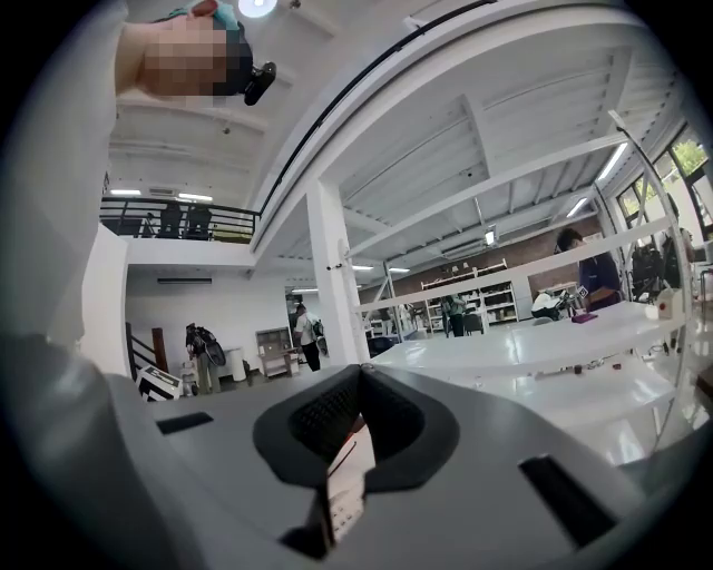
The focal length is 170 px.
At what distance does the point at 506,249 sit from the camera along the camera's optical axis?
12.600 feet

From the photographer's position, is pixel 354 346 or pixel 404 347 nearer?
pixel 354 346

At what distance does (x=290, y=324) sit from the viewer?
455.7 centimetres

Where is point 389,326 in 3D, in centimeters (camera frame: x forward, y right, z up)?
(618.6, 99.5, -159.5)

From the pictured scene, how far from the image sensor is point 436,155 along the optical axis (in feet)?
4.940

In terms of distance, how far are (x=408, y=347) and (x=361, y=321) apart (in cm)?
48.2

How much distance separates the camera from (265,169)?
3.363 meters

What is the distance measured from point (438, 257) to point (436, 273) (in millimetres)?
508

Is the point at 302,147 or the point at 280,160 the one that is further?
the point at 280,160

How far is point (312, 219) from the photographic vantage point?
4.575 ft

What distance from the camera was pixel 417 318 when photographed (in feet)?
18.389

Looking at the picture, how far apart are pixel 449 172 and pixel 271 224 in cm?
251.8

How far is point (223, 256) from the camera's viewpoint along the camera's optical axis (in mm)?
2628

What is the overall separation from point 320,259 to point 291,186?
1079 millimetres

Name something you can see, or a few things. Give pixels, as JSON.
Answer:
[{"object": "phone", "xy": [348, 491]}]

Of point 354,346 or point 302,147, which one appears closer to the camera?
point 354,346

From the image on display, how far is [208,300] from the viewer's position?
10.251 ft

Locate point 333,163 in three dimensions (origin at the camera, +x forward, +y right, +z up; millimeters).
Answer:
(1207, -240, 1000)
